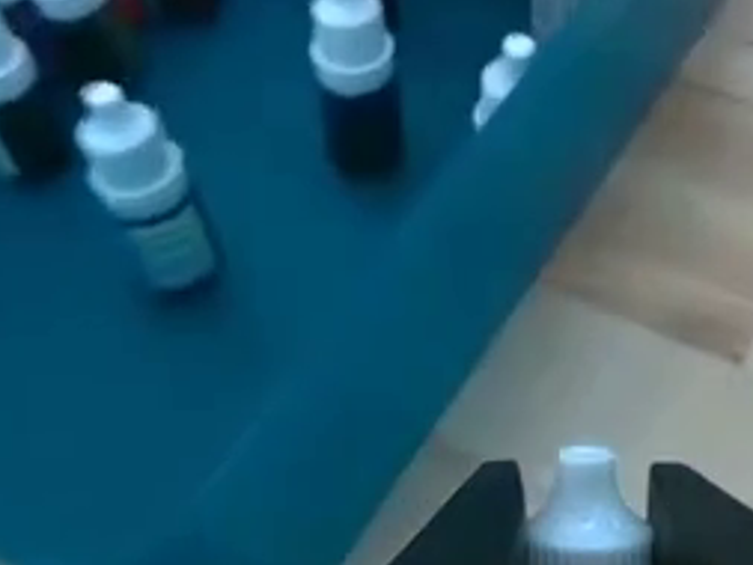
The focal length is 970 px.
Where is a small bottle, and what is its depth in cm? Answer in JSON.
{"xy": [352, 46], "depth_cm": 20.7}
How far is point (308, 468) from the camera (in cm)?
13.8
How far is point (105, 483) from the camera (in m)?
0.193
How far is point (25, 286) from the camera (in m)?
0.223
